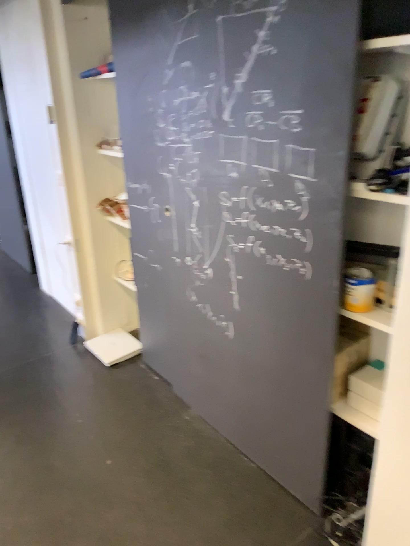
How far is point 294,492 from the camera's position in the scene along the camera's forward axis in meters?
1.81

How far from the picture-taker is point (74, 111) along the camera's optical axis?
2584 mm

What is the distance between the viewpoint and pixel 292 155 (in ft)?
4.64

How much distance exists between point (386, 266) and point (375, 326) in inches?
8.8

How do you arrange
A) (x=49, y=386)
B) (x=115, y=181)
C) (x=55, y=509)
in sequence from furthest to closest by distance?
(x=115, y=181)
(x=49, y=386)
(x=55, y=509)

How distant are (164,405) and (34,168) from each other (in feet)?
6.89

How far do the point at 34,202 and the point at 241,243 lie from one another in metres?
2.48

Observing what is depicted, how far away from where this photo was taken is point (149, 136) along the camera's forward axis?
211 cm

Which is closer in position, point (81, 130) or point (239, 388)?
point (239, 388)

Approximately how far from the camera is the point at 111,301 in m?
3.06

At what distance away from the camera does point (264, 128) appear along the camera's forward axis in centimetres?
148

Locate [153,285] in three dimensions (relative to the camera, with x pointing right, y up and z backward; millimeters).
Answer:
(-272, -102, -2445)

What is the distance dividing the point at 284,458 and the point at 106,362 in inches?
52.8

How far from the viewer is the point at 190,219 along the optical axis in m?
1.96

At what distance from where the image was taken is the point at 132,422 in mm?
2293

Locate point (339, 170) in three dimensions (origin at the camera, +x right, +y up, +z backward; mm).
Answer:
(387, 276, -1293)

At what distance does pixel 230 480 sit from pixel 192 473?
170mm

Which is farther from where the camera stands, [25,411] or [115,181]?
[115,181]

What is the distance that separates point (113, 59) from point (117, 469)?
1.95 metres

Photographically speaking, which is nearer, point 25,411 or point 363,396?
point 363,396

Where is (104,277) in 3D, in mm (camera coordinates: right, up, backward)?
(-656, -68, -2984)

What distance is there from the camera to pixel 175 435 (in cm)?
220

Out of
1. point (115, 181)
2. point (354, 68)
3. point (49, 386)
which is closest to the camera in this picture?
point (354, 68)
